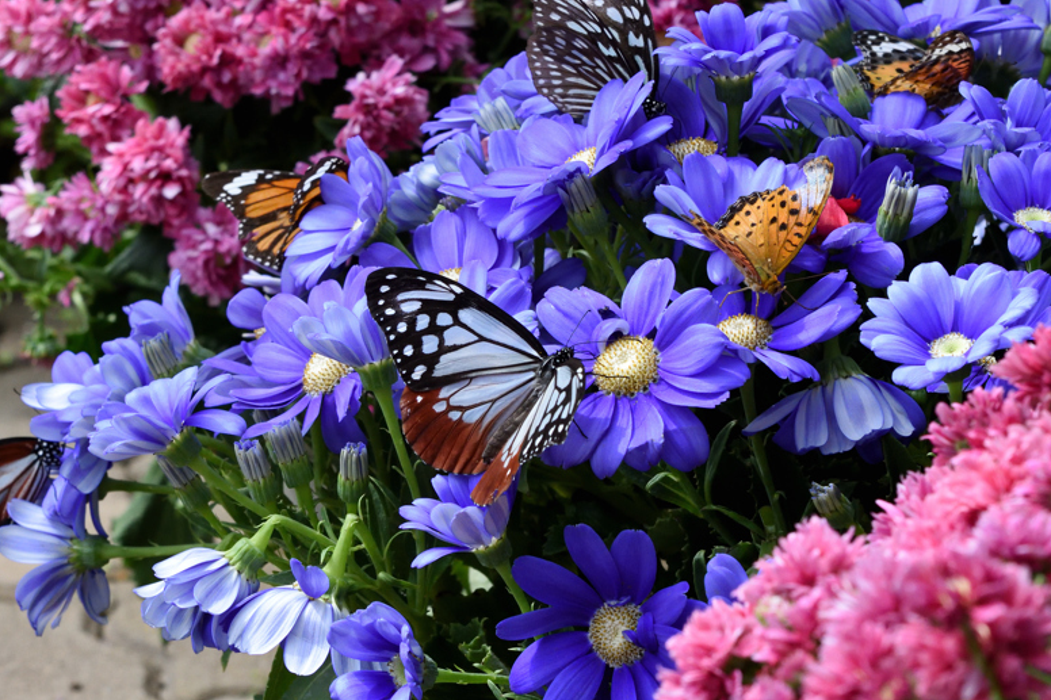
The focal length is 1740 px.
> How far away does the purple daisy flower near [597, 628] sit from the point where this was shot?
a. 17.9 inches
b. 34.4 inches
a.
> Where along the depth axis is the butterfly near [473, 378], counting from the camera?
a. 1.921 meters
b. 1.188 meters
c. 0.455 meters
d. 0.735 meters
c.
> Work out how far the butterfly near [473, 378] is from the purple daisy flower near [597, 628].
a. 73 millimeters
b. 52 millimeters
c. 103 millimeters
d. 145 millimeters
a.
